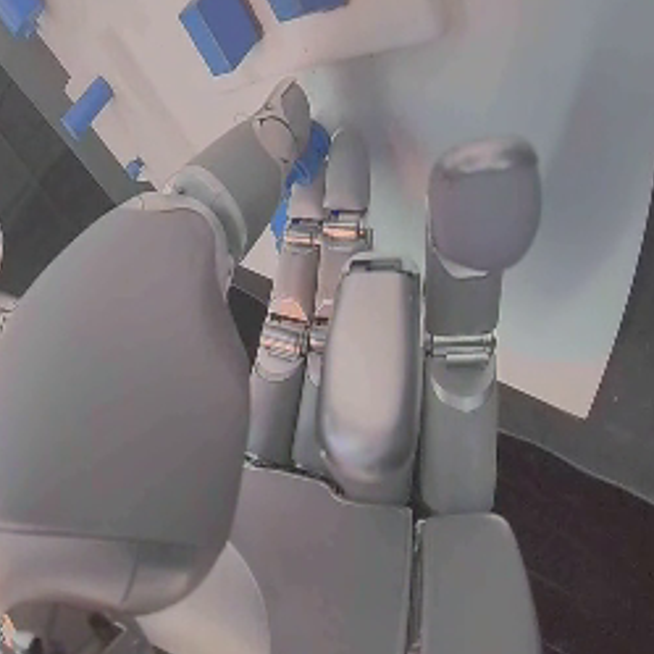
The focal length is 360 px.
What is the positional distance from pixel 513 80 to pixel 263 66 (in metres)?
0.082

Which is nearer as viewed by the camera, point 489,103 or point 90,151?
point 489,103

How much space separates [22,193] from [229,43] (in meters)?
1.299

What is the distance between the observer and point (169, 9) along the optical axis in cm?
11.5

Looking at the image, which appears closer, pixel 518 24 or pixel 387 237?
pixel 518 24

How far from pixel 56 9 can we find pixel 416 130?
26.3 centimetres

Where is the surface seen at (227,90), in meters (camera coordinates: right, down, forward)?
(-0.041, -0.084, 0.138)

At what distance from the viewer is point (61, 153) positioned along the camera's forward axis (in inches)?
36.95

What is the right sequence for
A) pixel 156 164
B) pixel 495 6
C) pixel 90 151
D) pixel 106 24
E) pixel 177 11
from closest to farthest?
pixel 495 6 → pixel 177 11 → pixel 106 24 → pixel 156 164 → pixel 90 151

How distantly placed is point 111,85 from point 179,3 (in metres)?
0.115

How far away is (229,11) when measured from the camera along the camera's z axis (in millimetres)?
88

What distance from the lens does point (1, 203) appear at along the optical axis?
81.6 cm

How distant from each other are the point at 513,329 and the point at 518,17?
11.0 centimetres

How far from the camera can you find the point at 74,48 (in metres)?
0.188

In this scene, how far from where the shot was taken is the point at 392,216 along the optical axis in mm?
146

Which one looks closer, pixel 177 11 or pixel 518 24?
pixel 518 24

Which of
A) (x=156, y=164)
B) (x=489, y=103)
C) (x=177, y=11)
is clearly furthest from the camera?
(x=156, y=164)

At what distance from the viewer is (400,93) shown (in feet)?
0.331

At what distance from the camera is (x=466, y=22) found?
73 millimetres

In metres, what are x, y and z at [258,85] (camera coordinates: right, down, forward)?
(-0.025, -0.079, 0.130)

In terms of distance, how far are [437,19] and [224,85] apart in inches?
3.97

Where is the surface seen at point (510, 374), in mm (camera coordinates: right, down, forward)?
(95, 21, 178)

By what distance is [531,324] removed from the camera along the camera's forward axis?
0.144 m
